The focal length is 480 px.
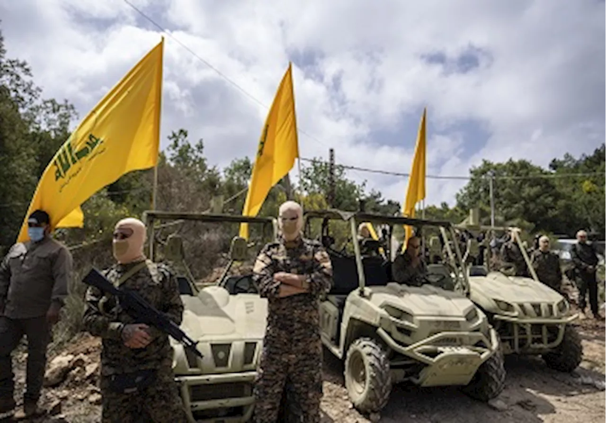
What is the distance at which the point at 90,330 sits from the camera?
273 cm

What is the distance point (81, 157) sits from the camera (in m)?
4.69

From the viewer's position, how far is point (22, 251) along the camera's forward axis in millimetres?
4070

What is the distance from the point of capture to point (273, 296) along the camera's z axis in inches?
129

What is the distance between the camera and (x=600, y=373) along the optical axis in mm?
6023

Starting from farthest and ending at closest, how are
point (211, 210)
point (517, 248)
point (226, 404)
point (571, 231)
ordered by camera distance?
point (571, 231)
point (517, 248)
point (211, 210)
point (226, 404)

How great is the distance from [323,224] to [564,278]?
9.62 m

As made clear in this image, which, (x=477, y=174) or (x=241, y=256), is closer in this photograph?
(x=241, y=256)

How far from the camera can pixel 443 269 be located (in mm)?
6117

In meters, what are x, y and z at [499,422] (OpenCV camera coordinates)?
(1.76, 1.89, 4.34)

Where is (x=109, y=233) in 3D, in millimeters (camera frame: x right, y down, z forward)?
(-4562, 514, 11438)

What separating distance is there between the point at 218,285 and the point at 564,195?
1671 inches

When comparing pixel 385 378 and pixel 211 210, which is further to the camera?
pixel 211 210

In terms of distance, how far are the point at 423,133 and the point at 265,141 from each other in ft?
12.2

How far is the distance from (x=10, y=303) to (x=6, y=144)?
11.7 meters

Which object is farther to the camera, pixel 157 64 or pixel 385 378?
pixel 157 64

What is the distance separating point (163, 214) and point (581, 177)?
59.7 m

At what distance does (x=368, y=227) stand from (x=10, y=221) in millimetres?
10049

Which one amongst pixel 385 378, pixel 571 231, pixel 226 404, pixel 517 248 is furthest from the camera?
pixel 571 231

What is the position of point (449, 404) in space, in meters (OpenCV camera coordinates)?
(1.42, 1.87, 4.70)

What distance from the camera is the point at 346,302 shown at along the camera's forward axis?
4840 mm

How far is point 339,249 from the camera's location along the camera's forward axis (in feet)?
22.3

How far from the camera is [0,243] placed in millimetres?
13055
